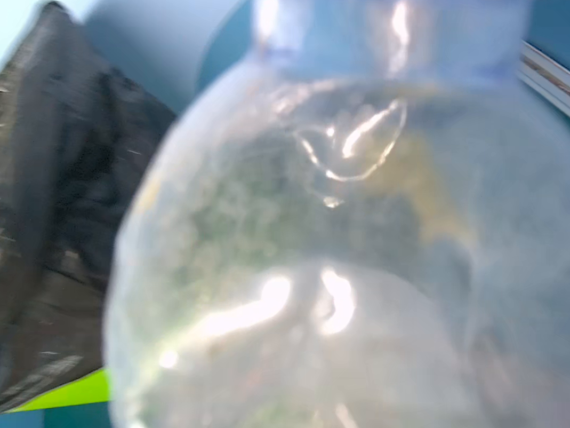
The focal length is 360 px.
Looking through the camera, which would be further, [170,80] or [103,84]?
[170,80]

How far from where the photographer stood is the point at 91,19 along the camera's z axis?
1.488 feet

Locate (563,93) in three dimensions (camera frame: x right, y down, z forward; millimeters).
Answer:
(310, -126, 383)

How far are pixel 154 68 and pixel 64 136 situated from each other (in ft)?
1.074

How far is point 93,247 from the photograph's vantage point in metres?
0.240

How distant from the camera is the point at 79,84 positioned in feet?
0.905

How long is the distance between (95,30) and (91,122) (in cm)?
27.0

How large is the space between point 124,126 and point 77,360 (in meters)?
0.175

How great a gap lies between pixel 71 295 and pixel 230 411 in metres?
0.170

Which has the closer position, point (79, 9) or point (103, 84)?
point (103, 84)

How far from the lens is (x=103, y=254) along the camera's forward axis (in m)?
0.244

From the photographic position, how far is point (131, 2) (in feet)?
1.498

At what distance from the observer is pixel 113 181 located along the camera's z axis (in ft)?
0.908

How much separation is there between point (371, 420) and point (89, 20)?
0.526 m

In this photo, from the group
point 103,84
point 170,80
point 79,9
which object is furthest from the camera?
point 170,80

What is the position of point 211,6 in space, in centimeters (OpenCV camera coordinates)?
(-10.0, -27.0, 49.3)

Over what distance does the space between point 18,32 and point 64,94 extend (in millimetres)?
272

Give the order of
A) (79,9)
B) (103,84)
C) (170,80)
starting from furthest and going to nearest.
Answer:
(170,80) → (79,9) → (103,84)

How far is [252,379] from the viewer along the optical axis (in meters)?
0.125

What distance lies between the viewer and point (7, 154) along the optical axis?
0.699 ft

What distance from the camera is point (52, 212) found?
0.718ft

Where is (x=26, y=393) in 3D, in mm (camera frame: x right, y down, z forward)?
(-197, 128, 288)
